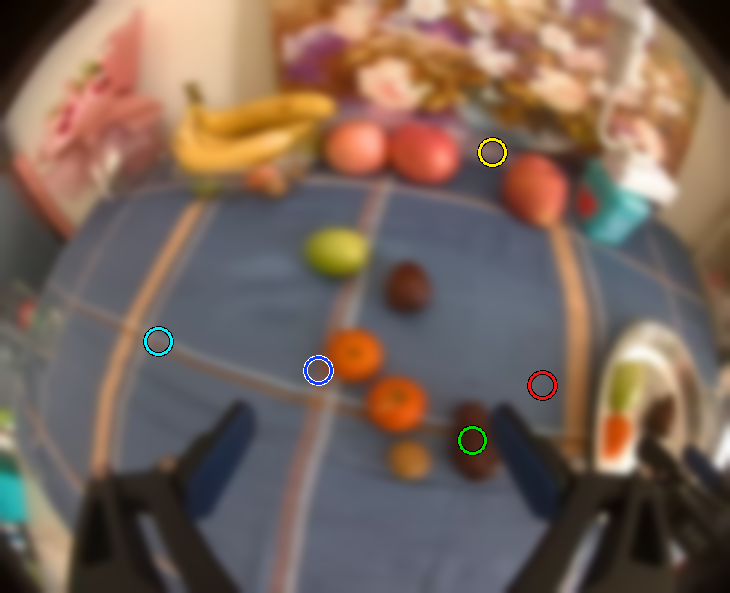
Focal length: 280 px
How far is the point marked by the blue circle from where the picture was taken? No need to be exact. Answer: 20 cm
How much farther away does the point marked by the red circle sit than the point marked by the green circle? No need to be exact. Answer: 3 cm
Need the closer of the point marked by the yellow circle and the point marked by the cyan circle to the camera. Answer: the point marked by the cyan circle
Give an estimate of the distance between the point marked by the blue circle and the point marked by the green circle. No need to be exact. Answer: 12 cm
